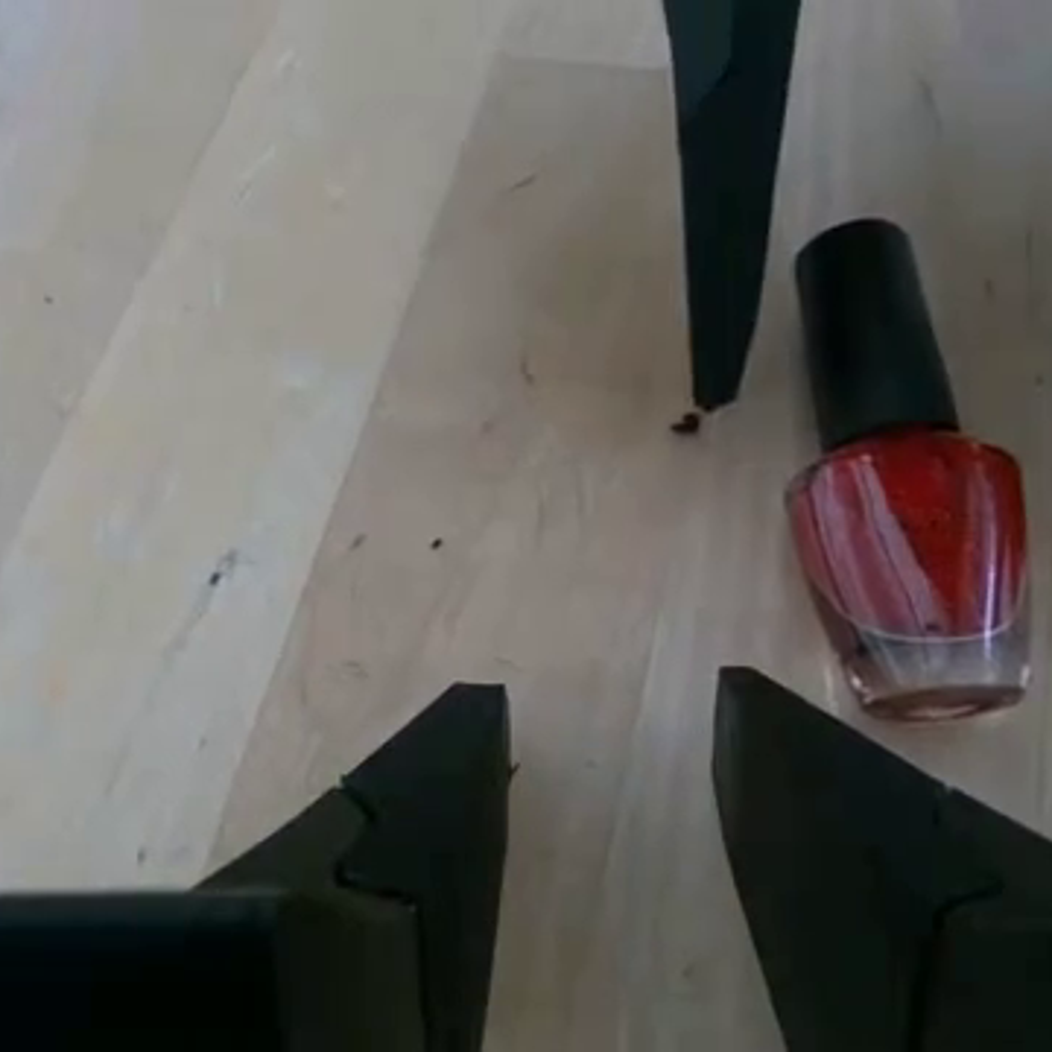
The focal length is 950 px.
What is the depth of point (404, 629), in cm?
12.3
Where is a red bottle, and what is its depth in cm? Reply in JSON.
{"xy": [904, 507], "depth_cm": 10.4}
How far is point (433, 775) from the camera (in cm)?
7.6
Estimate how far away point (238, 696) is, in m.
0.122
